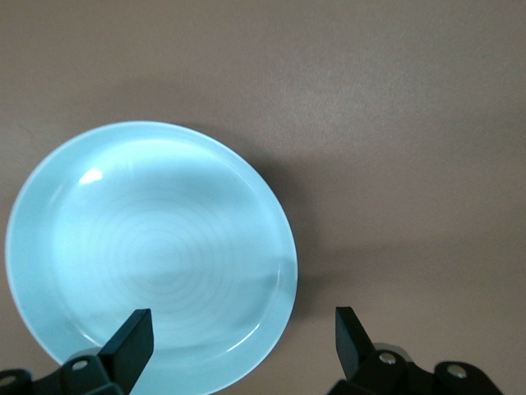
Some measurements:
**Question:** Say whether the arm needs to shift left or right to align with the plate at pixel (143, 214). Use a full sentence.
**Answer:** To reach the plate at pixel (143, 214), the hand has to go left.

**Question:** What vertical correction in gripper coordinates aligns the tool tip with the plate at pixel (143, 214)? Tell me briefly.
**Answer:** Move 43 mm up.

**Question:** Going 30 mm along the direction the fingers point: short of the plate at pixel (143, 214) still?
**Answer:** yep

